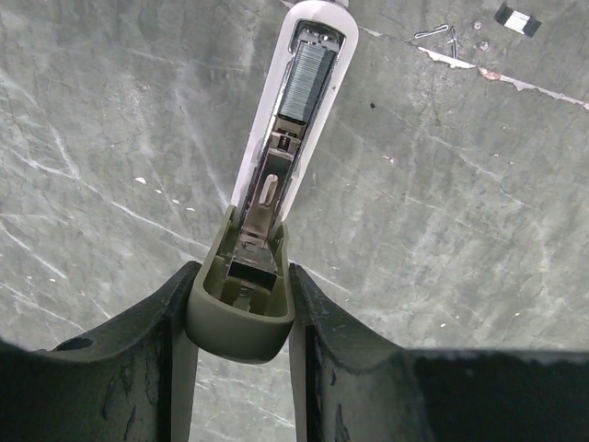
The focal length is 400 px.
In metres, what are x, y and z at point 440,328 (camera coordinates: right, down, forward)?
(0.096, 0.071, 0.271)

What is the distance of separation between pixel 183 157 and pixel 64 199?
7.7 centimetres

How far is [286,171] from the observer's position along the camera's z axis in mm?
163

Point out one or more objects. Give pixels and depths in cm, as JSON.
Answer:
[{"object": "white stapler", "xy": [278, 184], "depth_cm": 16.3}, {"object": "bench", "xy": [13, 138], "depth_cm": 19.0}]

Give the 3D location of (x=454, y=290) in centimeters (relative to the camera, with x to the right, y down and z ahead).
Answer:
(9.7, 4.2, 24.9)

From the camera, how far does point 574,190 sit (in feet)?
0.672

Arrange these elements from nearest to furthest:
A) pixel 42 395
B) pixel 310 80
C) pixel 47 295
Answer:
pixel 42 395, pixel 310 80, pixel 47 295

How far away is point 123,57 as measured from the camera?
166mm

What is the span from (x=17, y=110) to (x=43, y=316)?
0.163 metres

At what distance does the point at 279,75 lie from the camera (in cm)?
16.0

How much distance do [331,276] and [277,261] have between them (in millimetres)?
109

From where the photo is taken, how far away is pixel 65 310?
0.889 feet

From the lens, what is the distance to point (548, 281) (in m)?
0.243

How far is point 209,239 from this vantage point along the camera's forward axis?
228 mm

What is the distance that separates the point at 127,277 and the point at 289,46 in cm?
17.6

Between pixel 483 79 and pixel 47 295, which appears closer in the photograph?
pixel 483 79

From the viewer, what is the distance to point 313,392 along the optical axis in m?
0.079

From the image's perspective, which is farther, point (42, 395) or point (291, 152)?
point (291, 152)
